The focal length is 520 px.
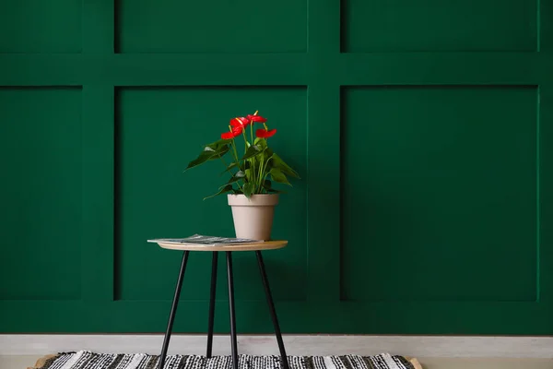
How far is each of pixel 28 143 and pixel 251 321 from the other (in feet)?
3.88

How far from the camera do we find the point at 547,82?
6.91 feet

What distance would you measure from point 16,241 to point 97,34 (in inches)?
36.1

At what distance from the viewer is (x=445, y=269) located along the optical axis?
6.95ft

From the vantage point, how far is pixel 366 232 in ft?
7.00

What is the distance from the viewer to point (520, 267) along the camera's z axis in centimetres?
212

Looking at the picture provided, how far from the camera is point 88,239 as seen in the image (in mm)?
2121

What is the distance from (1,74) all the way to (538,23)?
7.28ft

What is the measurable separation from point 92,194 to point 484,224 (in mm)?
1612

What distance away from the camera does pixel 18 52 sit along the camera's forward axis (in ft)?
7.05

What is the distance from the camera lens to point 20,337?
82.8 inches

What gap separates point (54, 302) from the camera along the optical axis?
2.11 meters

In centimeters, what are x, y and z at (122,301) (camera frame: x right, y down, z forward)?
(-63, 48, 212)

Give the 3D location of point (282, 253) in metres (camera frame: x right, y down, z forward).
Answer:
(0.02, 0.28, 2.13)

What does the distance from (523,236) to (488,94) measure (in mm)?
601

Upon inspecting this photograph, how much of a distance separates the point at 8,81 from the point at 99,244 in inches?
30.3

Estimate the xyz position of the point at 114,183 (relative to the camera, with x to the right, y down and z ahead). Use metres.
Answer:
(-0.67, -0.01, 2.14)

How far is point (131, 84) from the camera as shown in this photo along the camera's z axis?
6.97ft
